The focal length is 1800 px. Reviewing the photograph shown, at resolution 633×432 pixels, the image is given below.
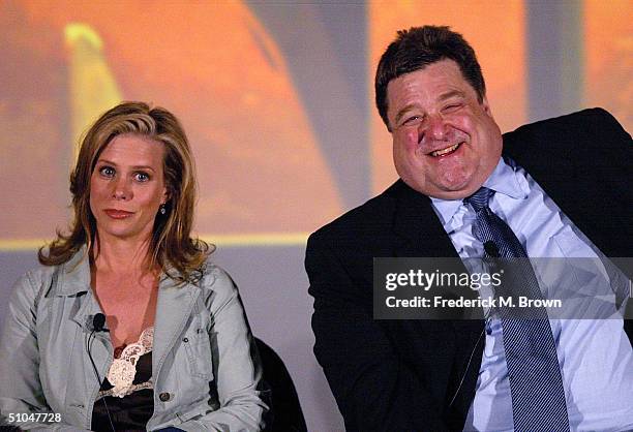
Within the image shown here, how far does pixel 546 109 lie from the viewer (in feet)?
21.0

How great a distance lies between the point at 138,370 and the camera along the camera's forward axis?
5137 mm

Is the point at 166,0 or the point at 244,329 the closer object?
the point at 244,329

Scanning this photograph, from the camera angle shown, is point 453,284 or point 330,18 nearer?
point 453,284

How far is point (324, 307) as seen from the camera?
4895 millimetres

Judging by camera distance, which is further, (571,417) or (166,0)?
(166,0)

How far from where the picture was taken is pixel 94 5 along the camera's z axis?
6.34 metres

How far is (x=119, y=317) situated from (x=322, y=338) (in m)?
0.78

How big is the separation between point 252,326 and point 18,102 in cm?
113

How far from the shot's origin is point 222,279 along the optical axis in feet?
17.9

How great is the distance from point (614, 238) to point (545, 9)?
5.77 feet

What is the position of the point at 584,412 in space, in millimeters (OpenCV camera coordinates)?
(686, 504, 4602)

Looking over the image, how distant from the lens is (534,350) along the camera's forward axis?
15.3ft

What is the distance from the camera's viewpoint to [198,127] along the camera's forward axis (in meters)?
6.31

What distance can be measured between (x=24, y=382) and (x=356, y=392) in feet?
3.50

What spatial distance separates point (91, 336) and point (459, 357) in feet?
3.69

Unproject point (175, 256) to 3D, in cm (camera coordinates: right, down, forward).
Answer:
(-44, 13, 556)

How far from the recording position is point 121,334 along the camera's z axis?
17.2ft

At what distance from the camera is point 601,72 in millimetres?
6426

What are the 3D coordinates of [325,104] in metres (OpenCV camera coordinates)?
(0.03, -0.39, 6.37)

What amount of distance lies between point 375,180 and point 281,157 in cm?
34
